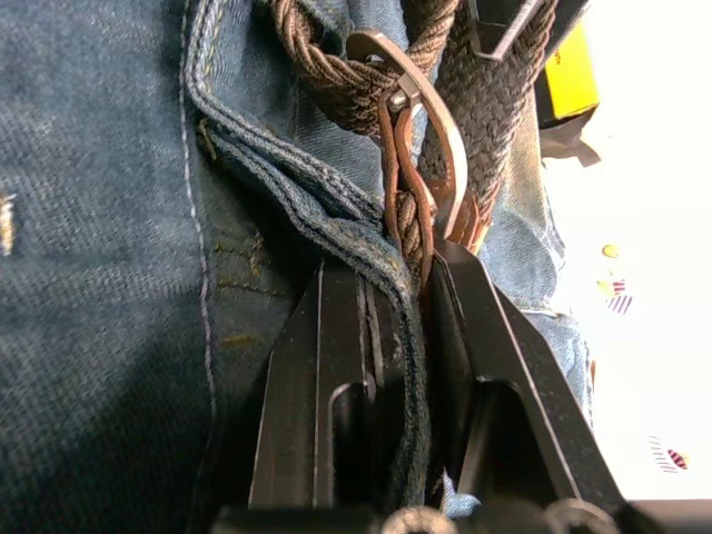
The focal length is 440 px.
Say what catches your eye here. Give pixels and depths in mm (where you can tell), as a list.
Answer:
- braided belt [333, 89]: 92 mm
- buckle [417, 124]
- denim shorts [100, 224]: 69 mm

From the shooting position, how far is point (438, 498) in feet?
0.22

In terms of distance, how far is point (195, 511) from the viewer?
7.1 centimetres

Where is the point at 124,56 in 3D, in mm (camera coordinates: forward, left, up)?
(77, 42, 37)

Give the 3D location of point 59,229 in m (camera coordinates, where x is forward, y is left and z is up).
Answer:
(0.064, 0.044, 0.005)

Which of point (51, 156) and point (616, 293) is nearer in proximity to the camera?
point (51, 156)

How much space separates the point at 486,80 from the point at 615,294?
1.865ft

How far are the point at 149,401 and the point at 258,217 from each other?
4.0 centimetres

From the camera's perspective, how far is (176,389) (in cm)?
7.2

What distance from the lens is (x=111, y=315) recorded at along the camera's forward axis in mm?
68

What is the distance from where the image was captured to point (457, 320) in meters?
0.07

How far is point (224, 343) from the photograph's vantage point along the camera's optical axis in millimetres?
80

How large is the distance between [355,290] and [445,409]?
23mm

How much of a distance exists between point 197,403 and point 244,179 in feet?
0.14

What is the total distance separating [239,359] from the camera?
81 mm

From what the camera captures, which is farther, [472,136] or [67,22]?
[472,136]

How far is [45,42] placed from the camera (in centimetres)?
6.7

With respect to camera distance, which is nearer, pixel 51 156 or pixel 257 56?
pixel 51 156
